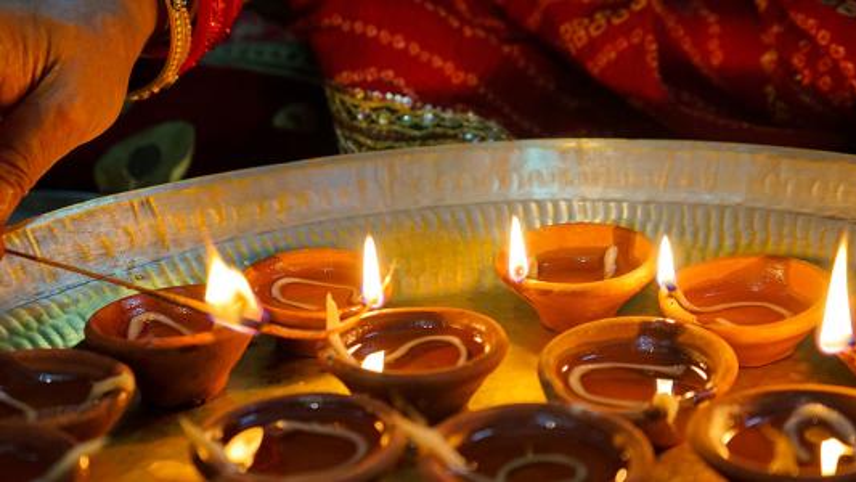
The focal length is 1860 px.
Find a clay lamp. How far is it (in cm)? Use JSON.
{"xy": [639, 371], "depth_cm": 60.1}
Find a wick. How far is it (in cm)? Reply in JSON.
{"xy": [620, 402], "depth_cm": 56.8}
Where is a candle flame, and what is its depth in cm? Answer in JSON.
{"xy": [837, 309], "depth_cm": 59.2}
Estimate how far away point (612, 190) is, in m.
0.75
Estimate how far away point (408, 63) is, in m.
0.89
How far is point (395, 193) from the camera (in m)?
0.75
